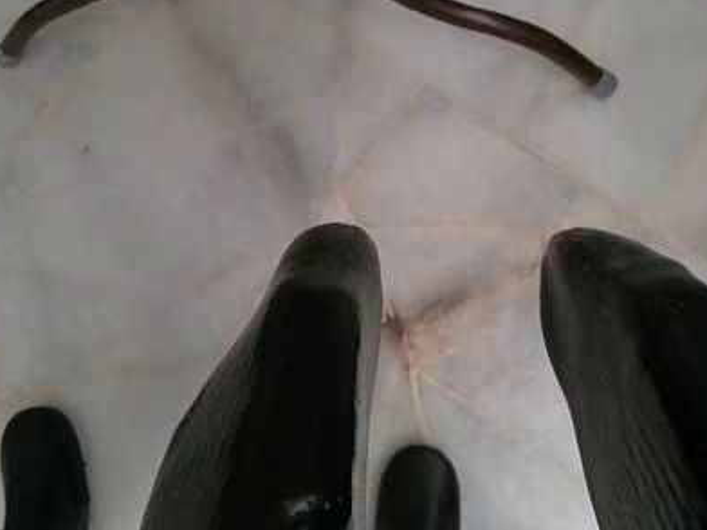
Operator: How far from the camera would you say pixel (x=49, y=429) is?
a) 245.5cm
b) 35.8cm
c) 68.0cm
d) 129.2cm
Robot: c
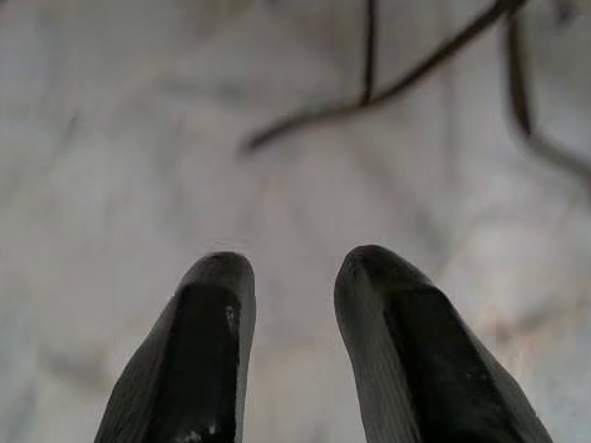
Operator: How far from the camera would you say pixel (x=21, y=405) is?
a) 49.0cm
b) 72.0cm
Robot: b
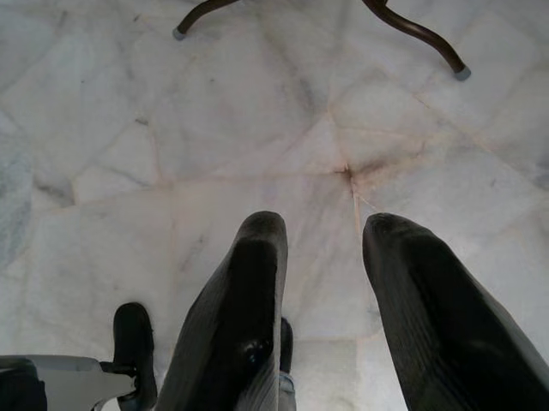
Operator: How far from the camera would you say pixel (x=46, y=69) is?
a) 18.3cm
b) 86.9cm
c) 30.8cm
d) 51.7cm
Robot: b
